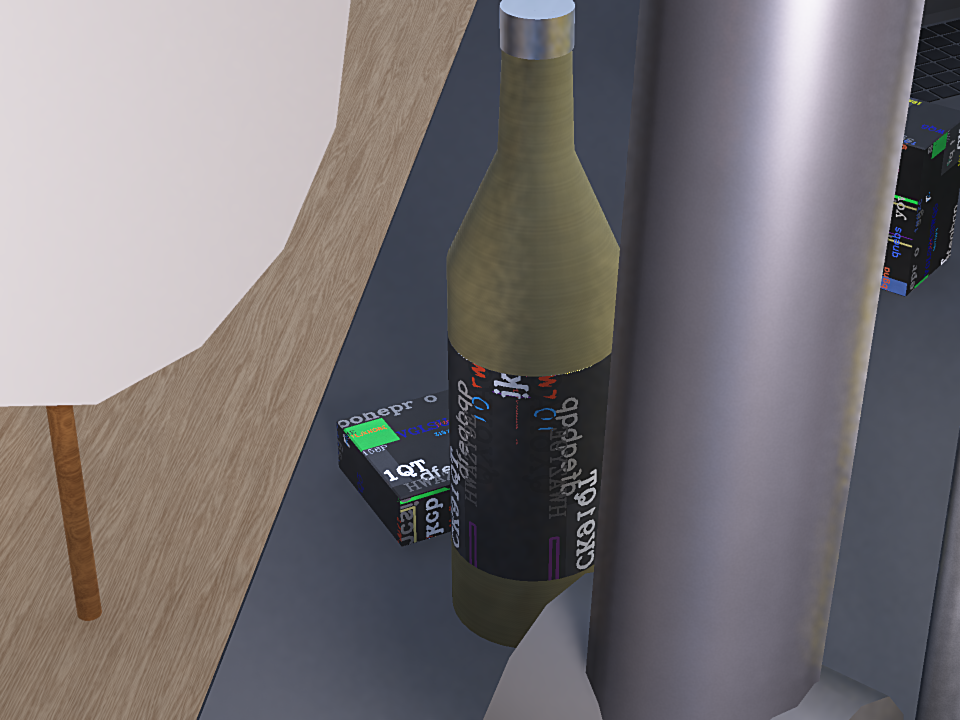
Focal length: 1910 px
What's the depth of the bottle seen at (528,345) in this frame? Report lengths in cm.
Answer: 80.0 centimetres
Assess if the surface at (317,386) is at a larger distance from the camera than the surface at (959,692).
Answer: Yes
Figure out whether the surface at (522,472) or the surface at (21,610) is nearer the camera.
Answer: The surface at (522,472)
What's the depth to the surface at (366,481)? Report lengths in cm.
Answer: 97.6 centimetres
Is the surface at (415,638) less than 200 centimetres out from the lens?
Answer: Yes
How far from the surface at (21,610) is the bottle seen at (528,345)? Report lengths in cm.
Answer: 153.1 centimetres
